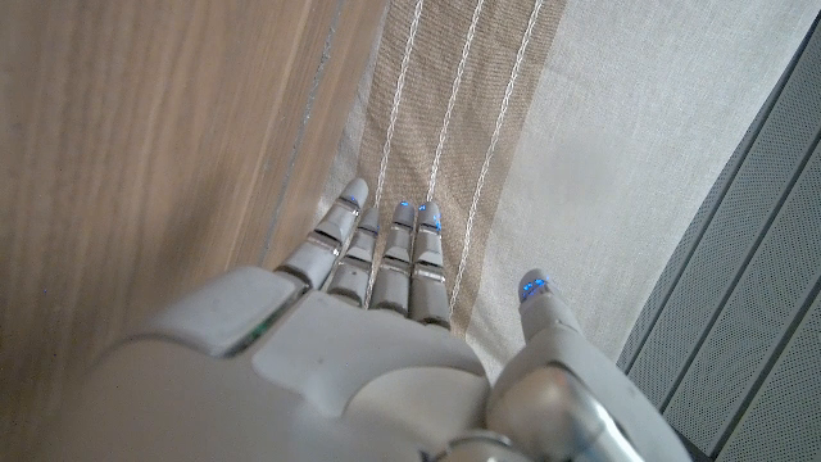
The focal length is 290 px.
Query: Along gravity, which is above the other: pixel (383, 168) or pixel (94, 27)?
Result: pixel (383, 168)
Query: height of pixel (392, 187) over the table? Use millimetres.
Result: 126mm
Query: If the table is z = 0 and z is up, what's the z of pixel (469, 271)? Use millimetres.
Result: 351mm
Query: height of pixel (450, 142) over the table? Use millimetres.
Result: 204mm
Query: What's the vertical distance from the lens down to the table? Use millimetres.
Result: 97mm
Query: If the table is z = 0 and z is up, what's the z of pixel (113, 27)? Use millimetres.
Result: 0mm
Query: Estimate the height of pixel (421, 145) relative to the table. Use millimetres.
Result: 151mm
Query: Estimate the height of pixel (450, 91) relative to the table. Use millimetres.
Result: 166mm
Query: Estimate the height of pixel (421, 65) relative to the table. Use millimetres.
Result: 97mm
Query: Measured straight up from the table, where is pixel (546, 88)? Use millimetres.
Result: 343mm
